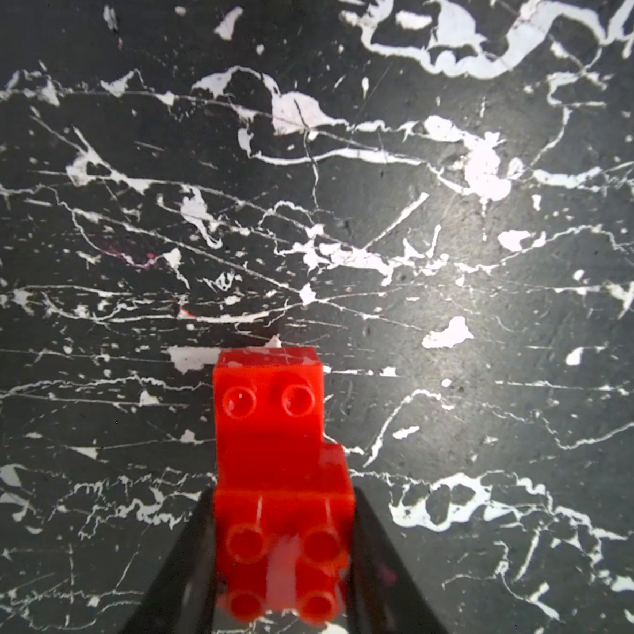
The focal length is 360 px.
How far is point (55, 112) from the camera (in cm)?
12.4
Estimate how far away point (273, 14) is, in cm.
12.2
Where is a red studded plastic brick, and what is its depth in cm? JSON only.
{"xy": [283, 496], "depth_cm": 7.5}
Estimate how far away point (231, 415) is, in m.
0.08
